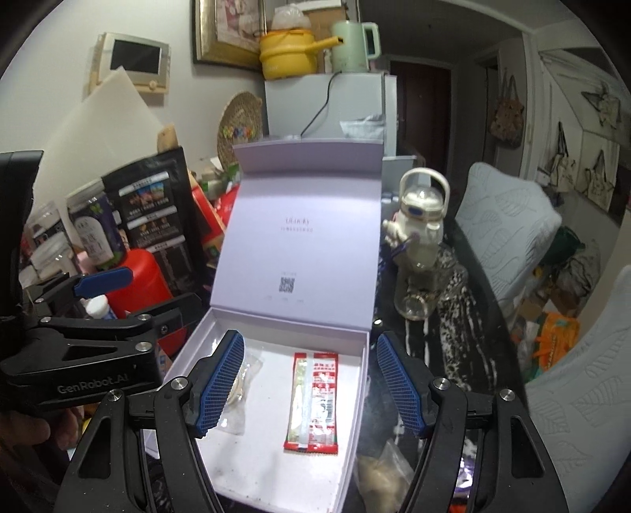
Is the camera more than 48 cm away from the spot at pixel 183,350? Reply YES or NO.
NO

For this image, determine the depth of the spot at pixel 263,346. (in centimeters)
Close to 33.3 cm.

Checking: how far is the spot at pixel 253,248 from my camera right now, in centimeters?
33.5 cm.

depth of the spot at pixel 346,204
(in centimeters)
That's 32.5 cm.

whats closer to the camera the spot at pixel 245,262 or the spot at pixel 222,212
I'd say the spot at pixel 245,262.

Say the depth of the spot at pixel 360,266. (in centimeters)
Its depth is about 30.0 cm.

